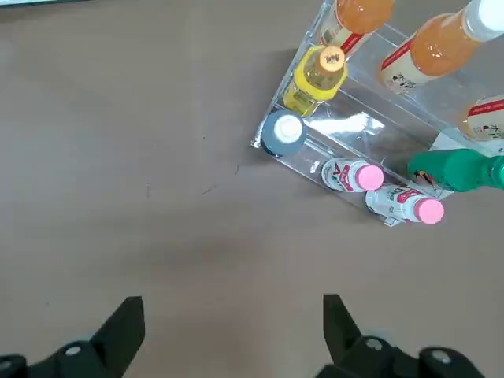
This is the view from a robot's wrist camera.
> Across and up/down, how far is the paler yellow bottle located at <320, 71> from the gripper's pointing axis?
right: 8 cm, up: 17 cm
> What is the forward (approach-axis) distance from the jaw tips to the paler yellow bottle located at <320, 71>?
21 cm
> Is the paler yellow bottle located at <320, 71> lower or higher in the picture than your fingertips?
higher
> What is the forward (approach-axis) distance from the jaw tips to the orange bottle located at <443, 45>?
18 cm
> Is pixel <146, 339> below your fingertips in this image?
yes
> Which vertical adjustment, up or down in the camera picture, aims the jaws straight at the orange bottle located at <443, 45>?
up
